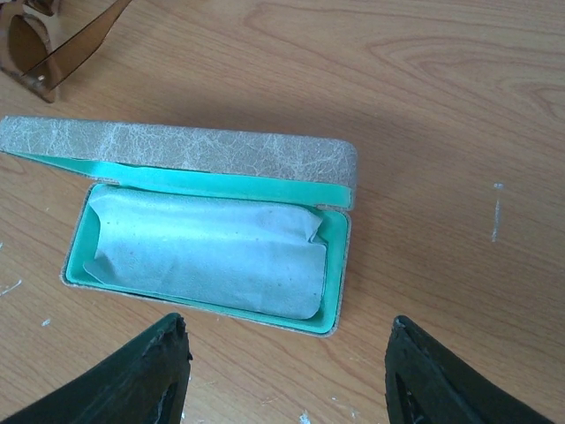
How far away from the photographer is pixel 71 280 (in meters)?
0.199

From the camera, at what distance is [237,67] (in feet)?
0.782

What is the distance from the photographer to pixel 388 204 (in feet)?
0.642

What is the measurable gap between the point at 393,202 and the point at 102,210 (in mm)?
172

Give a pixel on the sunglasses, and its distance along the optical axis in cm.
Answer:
(40,49), 25.0 cm

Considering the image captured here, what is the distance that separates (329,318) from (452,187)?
100 millimetres

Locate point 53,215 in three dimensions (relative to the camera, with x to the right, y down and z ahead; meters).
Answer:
(-0.155, 0.004, 0.232)

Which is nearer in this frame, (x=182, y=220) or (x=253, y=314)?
(x=253, y=314)

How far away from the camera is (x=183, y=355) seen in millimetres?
91

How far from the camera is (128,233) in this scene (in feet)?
0.692

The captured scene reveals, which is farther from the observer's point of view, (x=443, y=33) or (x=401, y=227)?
(x=443, y=33)

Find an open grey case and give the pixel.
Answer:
(212, 159)

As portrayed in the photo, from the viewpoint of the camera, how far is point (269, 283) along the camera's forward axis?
190 millimetres

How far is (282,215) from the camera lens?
7.24 inches

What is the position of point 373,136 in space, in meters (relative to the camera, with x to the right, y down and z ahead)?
(0.055, -0.044, 0.208)

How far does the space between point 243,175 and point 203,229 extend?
0.083 metres

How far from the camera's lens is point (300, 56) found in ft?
0.760

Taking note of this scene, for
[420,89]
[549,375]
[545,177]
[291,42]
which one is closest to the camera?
[549,375]

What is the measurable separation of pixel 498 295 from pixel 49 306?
26.0cm

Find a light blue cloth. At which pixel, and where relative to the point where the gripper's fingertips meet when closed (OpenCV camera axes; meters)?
(203,252), offset (-0.047, -0.008, 0.105)
